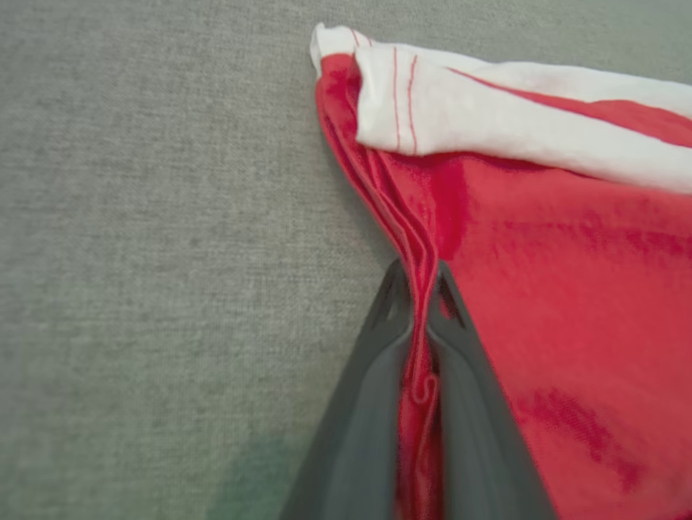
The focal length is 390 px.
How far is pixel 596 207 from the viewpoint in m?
0.104

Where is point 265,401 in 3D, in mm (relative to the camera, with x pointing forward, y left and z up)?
(87, 17, -30)

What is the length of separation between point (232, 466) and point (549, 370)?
7.6 cm

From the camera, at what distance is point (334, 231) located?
10.5cm

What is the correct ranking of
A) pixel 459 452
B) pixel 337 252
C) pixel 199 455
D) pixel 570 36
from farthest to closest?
pixel 570 36, pixel 337 252, pixel 199 455, pixel 459 452

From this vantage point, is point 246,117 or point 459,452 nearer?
point 459,452

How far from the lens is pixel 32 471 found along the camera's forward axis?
0.256ft

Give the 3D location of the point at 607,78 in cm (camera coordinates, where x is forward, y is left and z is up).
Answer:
(13.3, -9.9, 7.0)

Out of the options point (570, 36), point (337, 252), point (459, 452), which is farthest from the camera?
point (570, 36)

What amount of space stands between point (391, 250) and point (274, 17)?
0.099m

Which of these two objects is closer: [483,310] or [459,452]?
[459,452]

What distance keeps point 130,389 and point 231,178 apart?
5.5 cm

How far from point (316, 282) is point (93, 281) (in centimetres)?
4.8

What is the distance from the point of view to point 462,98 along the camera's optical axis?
102mm

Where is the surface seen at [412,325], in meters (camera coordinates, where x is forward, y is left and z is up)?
(0.080, -0.014, -0.013)

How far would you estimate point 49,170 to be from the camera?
0.103m

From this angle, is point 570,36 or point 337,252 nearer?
point 337,252

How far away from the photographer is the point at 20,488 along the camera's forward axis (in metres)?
0.077

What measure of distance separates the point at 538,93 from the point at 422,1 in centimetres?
7.1

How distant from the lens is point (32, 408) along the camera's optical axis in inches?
3.24

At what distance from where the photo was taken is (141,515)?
0.077m

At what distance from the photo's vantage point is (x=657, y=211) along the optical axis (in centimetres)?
10.2

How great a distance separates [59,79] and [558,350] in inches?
6.12
